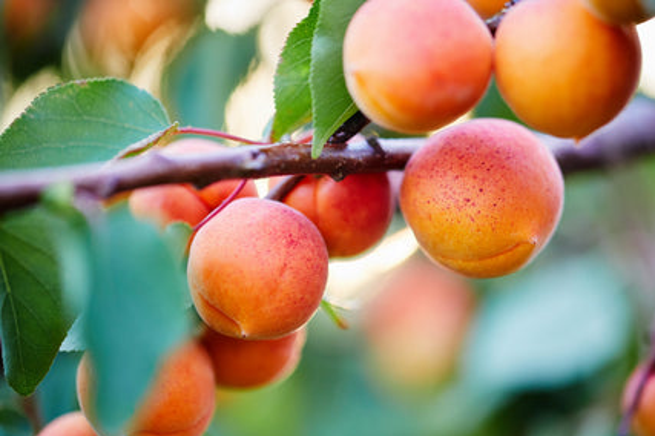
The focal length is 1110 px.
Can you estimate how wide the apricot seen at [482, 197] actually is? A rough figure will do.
4 centimeters
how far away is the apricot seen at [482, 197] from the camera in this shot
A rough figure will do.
30 centimeters
